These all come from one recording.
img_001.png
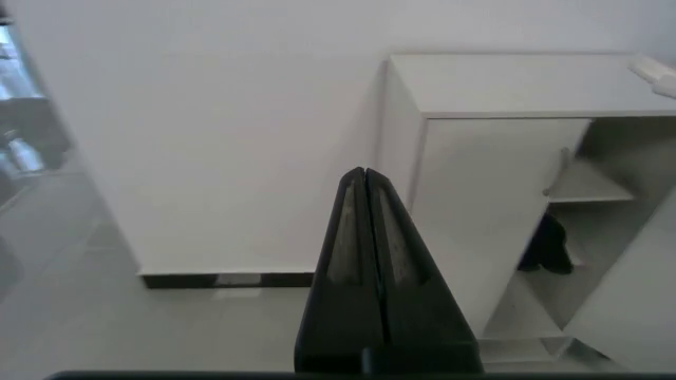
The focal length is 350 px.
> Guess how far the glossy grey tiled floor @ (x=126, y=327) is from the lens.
85.6 centimetres
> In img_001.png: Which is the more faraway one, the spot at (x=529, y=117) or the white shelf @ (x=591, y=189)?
the white shelf @ (x=591, y=189)
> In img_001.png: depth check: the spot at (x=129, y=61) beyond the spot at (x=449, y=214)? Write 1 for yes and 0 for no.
1
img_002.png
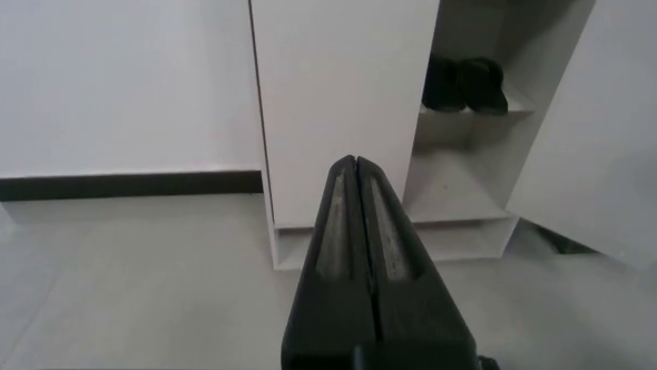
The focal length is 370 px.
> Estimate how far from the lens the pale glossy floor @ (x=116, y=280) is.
62.7 centimetres
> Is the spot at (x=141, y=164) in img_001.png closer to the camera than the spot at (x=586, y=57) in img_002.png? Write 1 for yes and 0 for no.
0
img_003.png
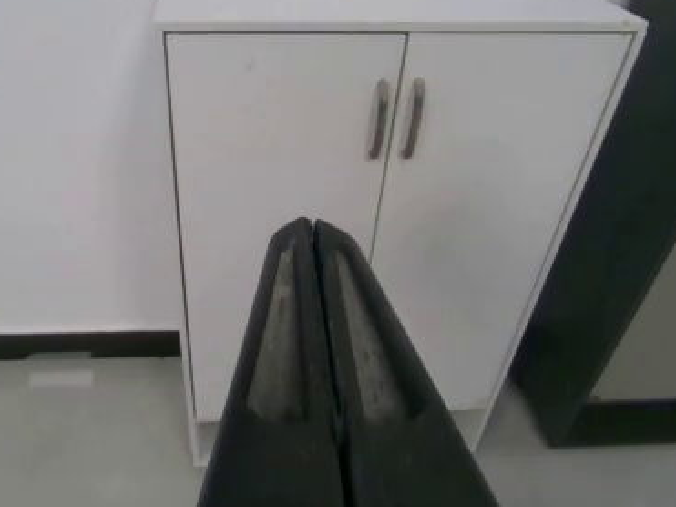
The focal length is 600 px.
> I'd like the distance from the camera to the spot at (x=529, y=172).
63.9 centimetres
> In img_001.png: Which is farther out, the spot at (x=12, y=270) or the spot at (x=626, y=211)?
the spot at (x=12, y=270)
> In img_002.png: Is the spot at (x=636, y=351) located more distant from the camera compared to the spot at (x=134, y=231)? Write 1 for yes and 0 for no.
0
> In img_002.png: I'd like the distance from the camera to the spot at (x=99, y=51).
61.0 centimetres
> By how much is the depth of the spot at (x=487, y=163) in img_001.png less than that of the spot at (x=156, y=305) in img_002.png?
13.6 centimetres
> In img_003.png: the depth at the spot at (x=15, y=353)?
94.7 centimetres
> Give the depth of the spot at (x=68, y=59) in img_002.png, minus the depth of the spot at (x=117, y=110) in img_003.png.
-12.6 centimetres
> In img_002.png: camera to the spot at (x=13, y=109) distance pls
65.9 centimetres
